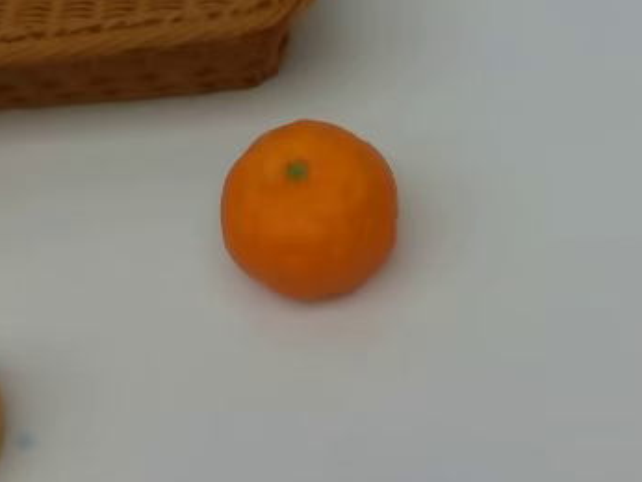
Am I right that the orange is wider than 3 cm? -> yes
Determine the distance from the orange-tan basket at column 32, row 62 to the orange at column 308, row 210. Answer in a sentence. -> I'd say 15.4 cm.
Work out which of the orange and the orange-tan basket is closer to the camera. Answer in a sentence. -> The nearer one is the orange.
